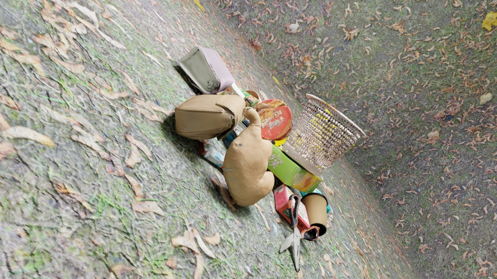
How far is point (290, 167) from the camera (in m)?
1.14
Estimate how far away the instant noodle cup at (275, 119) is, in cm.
120.0
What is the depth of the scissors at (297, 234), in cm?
93.7
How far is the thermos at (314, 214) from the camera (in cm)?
115.8
